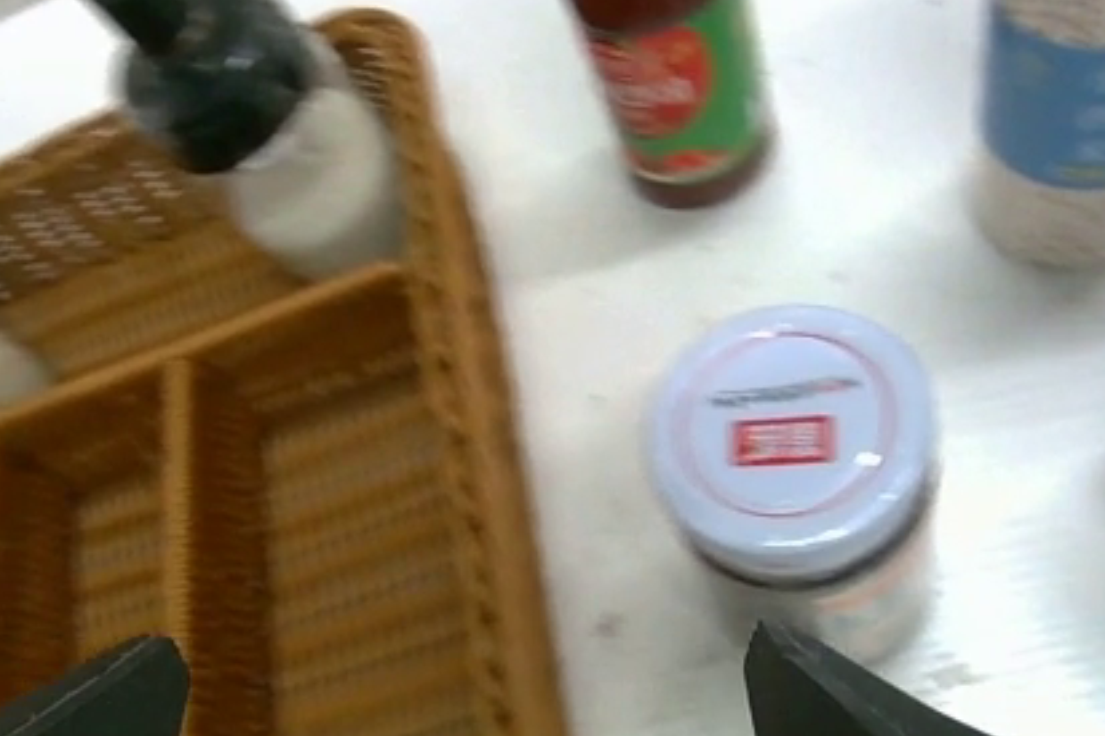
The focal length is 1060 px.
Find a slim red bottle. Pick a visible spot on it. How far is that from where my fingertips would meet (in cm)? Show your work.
Where the fingertips would meet: pixel (461, 654), depth ~ 14.9 cm
Slim red bottle: pixel (662, 28), depth ~ 30.1 cm
Ahead = object depth - fingertip depth = 30.1 - 14.9 = 15.2 cm
Right of the fingertips ~ 5.3 cm
Down from the fingertips ~ -16.0 cm
Straight-line distance = sqrt(ahead**2 + right**2 + down**2) = sqrt(15.2**2 + 5.3**2 + (-16.0)**2) = 22.7 cm
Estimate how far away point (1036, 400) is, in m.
0.305
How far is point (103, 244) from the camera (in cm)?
45.5
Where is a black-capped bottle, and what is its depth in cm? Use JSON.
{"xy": [239, 95], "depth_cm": 30.7}
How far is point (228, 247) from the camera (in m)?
0.437
